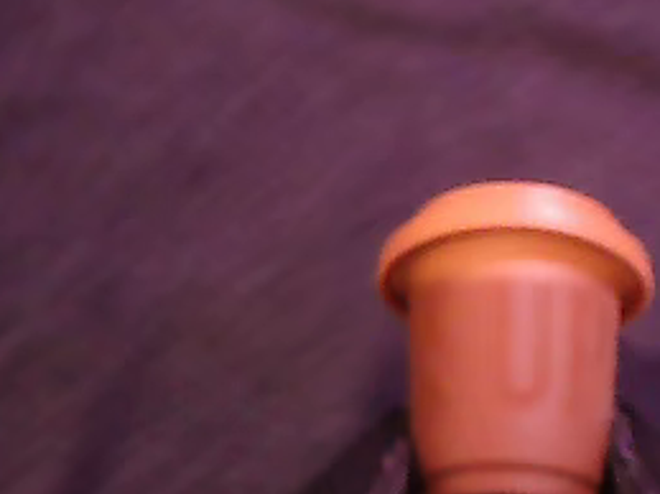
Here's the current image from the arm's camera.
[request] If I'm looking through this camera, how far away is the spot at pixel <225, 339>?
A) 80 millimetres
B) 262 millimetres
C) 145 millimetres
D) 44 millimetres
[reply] B)
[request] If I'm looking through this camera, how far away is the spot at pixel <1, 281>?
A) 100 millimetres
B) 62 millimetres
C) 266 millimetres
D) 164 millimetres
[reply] C)
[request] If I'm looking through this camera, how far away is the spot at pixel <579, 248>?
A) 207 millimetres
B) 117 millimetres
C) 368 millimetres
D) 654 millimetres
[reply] B)
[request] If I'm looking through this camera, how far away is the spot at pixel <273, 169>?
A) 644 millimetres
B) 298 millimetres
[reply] B)
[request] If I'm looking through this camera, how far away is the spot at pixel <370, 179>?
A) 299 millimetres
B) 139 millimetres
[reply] A)
